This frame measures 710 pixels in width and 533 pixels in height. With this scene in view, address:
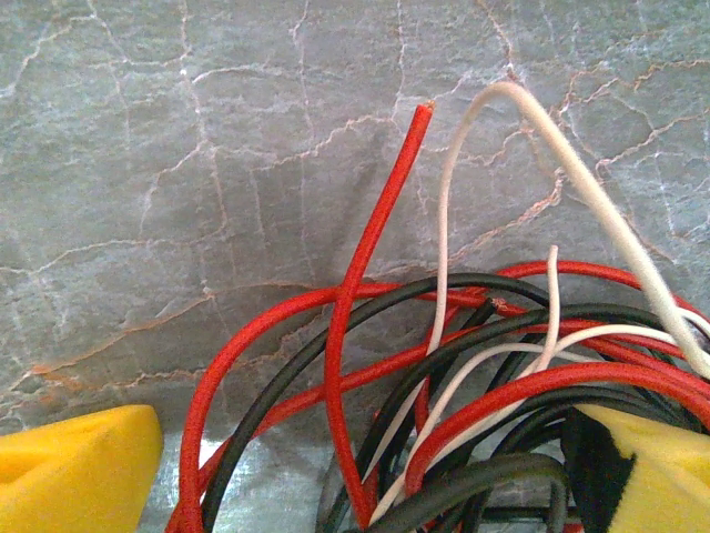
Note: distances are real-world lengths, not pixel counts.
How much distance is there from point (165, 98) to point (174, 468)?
79 millimetres

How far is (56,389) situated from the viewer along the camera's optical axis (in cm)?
8.9

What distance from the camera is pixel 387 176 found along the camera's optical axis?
0.323 feet

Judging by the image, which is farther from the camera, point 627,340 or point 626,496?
point 627,340

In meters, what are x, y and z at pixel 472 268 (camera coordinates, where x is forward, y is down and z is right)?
(0.106, 0.000, 0.030)

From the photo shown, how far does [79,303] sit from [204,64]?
0.055 meters

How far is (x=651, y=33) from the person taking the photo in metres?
0.109

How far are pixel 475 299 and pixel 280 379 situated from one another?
4.8 cm

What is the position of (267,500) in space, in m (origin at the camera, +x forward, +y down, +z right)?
(0.103, 0.055, -0.019)

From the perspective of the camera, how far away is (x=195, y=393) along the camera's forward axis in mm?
87

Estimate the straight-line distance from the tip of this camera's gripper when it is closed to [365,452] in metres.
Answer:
0.009

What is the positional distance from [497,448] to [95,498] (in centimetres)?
8.4

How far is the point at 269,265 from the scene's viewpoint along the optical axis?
95 mm

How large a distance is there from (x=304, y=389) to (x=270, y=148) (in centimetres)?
5.5

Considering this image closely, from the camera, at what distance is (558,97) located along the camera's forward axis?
4.15 inches

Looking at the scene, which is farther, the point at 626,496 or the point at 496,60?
the point at 496,60

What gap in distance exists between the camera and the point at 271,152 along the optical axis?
3.63 inches

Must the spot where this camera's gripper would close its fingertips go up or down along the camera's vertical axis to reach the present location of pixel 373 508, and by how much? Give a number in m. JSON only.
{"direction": "down", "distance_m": 0.019}

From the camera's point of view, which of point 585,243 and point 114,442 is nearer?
point 114,442

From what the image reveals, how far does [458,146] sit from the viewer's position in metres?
0.101

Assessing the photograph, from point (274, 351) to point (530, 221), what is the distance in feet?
0.229

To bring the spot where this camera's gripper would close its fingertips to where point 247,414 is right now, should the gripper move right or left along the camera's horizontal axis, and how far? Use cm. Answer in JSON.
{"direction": "left", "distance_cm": 2.2}

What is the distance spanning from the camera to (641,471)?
0.068m

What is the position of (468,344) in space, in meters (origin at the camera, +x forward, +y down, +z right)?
(0.098, 0.017, 0.027)

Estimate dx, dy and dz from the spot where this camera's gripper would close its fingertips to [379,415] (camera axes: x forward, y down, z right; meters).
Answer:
(0.006, -0.001, 0.006)
